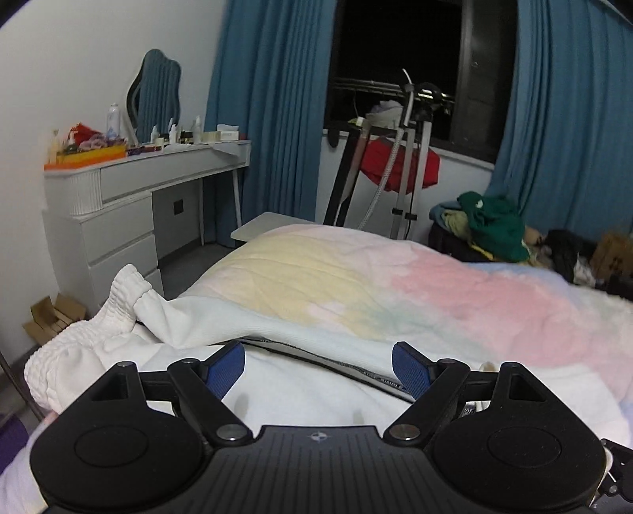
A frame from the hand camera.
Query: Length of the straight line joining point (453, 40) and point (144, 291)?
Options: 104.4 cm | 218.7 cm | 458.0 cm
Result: 218.7 cm
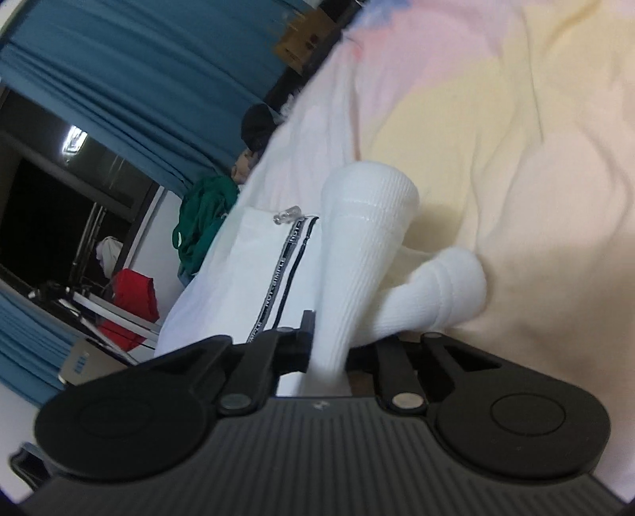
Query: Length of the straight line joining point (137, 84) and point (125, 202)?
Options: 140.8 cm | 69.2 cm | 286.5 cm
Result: 69.2 cm
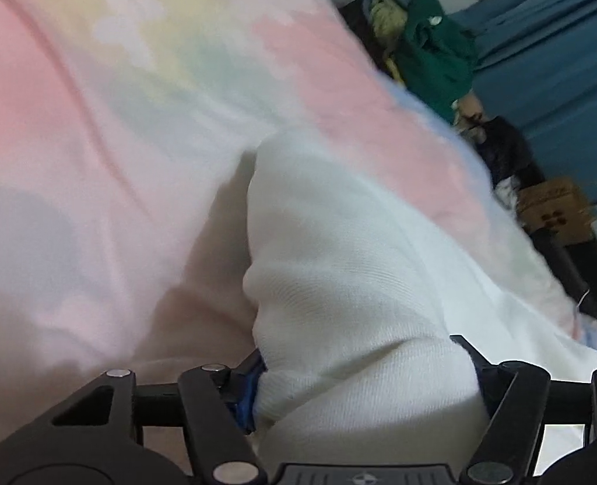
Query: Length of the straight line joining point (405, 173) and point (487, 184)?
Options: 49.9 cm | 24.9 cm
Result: 24.9 cm
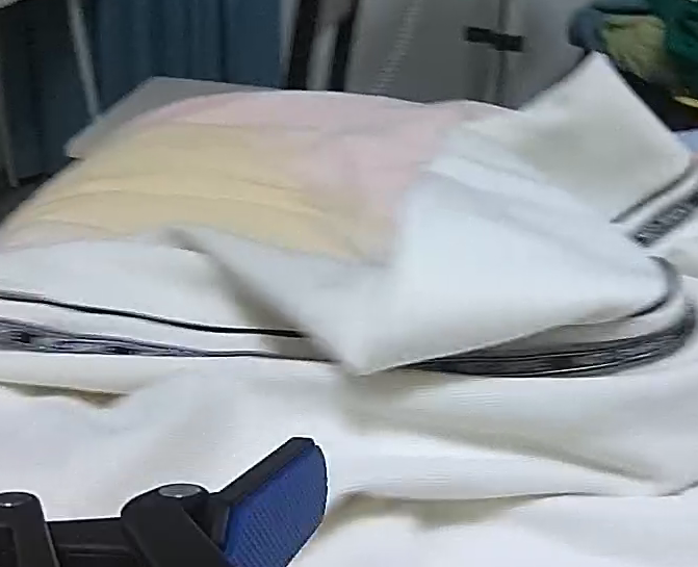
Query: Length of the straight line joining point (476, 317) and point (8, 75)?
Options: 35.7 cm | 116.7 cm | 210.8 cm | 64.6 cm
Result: 210.8 cm
